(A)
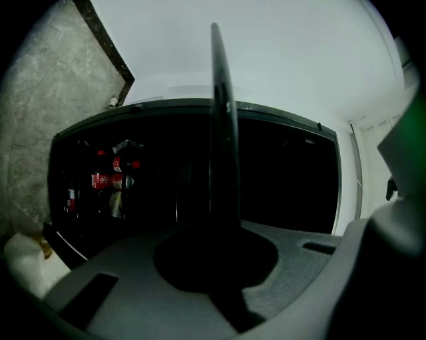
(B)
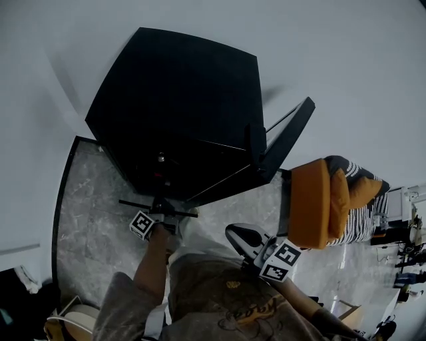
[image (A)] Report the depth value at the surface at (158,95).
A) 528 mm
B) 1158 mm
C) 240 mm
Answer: A) 528 mm
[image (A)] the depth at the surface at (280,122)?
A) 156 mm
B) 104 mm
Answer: A) 156 mm
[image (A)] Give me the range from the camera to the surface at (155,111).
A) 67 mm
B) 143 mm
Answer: B) 143 mm
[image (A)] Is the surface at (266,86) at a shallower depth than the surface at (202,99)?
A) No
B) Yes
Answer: A) No
